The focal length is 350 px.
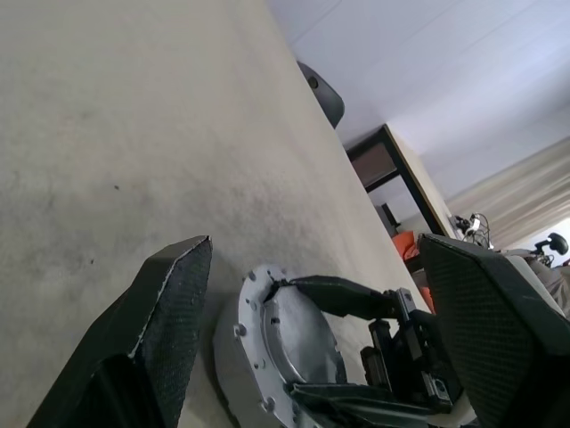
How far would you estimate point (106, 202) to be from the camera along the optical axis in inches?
5.92

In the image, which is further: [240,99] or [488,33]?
[488,33]

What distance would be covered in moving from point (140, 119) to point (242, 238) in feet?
0.314

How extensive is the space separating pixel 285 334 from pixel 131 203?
0.328 feet

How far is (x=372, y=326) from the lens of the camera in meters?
0.240

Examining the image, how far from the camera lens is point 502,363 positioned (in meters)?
0.065

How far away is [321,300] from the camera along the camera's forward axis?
0.751ft

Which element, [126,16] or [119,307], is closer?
[119,307]

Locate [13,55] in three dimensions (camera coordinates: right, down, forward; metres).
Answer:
(-0.120, -0.070, 0.150)

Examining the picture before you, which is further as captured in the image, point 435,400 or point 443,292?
point 435,400

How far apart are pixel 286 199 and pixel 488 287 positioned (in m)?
0.264

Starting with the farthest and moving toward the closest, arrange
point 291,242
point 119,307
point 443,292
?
point 291,242 > point 443,292 > point 119,307

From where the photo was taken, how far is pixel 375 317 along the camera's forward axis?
0.794ft

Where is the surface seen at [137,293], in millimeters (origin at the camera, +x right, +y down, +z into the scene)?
(-29, 16, 68)

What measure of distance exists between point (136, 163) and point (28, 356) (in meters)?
0.105

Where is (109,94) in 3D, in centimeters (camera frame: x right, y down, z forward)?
(-9.7, -6.6, 18.9)

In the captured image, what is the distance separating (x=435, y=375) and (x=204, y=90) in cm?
26.7

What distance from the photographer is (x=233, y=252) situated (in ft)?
0.700

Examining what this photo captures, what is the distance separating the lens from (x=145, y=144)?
19.3 cm

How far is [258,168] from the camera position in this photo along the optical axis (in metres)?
0.309

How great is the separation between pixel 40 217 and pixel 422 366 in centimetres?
19.9

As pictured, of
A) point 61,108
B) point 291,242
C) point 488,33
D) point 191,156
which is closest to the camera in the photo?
point 61,108

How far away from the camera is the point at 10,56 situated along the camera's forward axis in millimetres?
149
